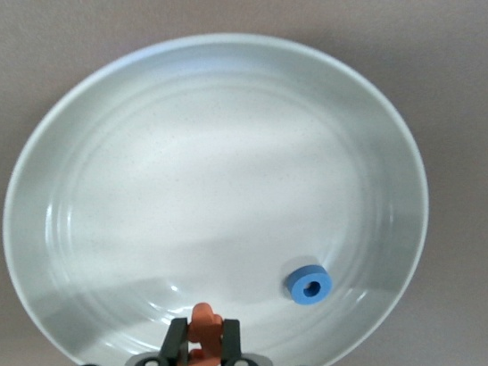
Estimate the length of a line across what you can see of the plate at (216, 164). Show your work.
Physical size ≈ 18.4 cm
Edge pixels: (4, 205), (426, 203)
Size in the image = √((426 - 4)² + (205 - 203)²) = 422 px
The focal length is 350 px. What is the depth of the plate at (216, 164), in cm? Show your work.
Depth = focal length × physical size / size in the image = 350 × 18.4 / 422 = 15.3 cm
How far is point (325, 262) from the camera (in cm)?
19.6
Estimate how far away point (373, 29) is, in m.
0.15
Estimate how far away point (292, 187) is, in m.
0.17
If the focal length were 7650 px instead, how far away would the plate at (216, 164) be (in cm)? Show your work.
Depth = focal length × physical size / size in the image = 7650 × 18.4 / 422 = 333.6 cm
